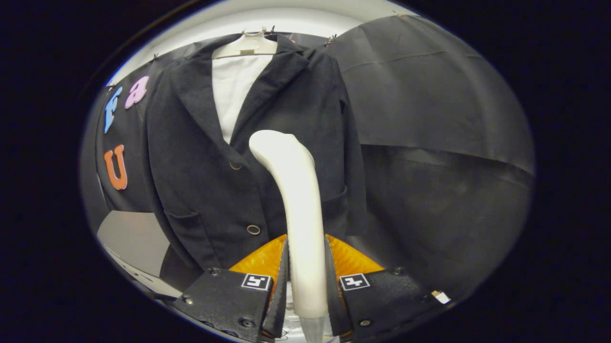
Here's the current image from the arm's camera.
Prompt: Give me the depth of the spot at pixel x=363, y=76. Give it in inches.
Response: 18.3 inches, roughly.

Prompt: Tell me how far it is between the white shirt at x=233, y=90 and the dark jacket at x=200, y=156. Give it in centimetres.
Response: The distance is about 13.2 centimetres.

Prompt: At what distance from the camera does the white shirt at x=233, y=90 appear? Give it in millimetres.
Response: Looks like 191 millimetres.

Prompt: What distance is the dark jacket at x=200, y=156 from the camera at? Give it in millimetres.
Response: Looks like 183 millimetres.

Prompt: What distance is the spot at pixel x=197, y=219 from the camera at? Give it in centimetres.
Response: Estimated at 19.0 centimetres.

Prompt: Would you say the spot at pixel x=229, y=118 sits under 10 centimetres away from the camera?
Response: No.

